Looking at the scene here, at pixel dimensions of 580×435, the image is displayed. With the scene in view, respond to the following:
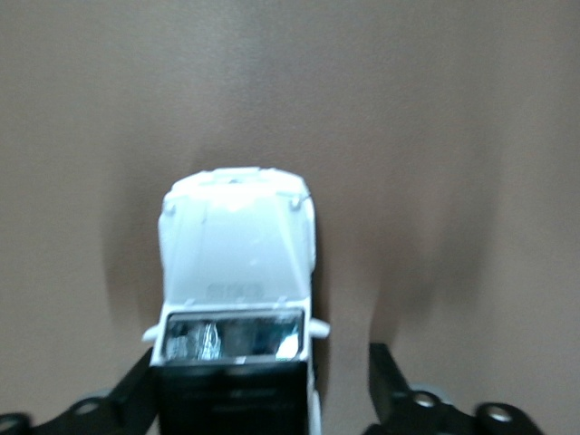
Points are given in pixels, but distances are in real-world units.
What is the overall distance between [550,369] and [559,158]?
3.55 inches

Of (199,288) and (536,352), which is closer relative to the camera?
(199,288)

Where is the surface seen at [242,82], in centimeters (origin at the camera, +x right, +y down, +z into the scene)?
(-1.9, -5.2, 13.1)

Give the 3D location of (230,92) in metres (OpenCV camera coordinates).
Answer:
(-0.023, -0.048, 0.132)

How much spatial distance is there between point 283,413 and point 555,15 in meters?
0.171

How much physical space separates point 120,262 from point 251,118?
7.9 centimetres

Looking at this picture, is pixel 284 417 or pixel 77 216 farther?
pixel 77 216

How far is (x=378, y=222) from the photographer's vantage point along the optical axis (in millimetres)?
140

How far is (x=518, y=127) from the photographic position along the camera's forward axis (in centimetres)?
13.4

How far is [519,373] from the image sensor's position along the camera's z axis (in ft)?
0.495

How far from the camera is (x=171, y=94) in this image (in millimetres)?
132

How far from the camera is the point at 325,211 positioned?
139 millimetres

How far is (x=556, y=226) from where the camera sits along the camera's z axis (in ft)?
0.460

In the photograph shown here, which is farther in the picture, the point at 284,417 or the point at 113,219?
the point at 113,219

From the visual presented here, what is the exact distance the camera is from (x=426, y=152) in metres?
0.135

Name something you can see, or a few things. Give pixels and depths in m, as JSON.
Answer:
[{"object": "white jeep toy", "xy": [237, 300], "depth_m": 0.122}]

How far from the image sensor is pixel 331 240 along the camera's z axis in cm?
14.1

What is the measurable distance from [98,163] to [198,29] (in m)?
0.064
